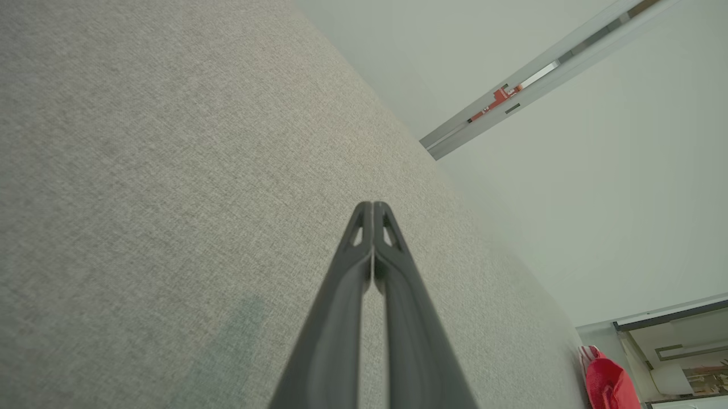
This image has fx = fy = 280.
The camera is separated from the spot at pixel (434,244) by 29.4cm.
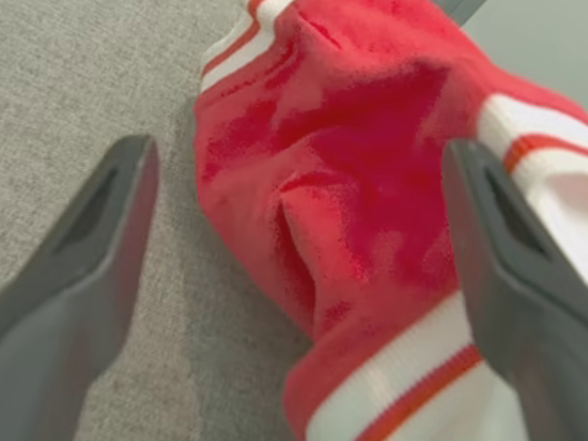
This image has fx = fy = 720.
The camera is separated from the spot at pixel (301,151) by 14.6cm.
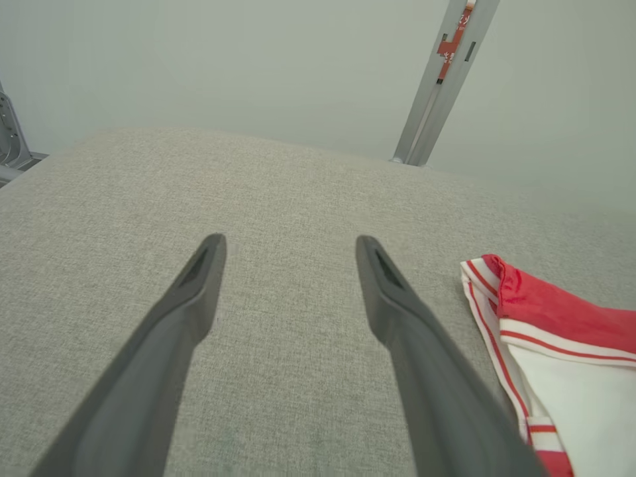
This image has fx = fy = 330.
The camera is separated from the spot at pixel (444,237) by 32.8cm.
